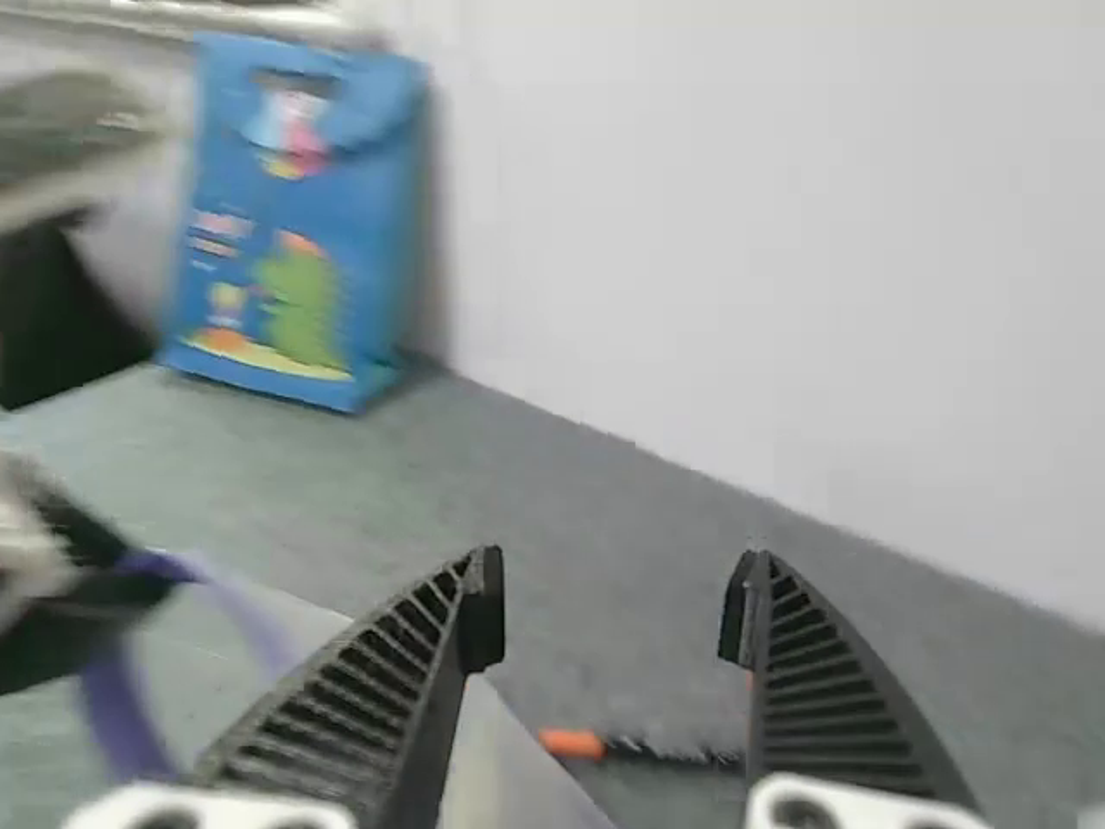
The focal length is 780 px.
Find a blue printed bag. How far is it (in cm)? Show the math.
Location: (297, 242)
Edge pixels: (275, 394), (318, 50)
Apparent span = √((318 - 275)² + (394 - 50)²) = 347 px
Physical span ≈ 26.0 cm
Depth = focal length · physical span / apparent span = 780 · 26.0 / 347 = 58.4 cm
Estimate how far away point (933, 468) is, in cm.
48.6
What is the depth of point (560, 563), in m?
0.449
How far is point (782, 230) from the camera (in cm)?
47.8
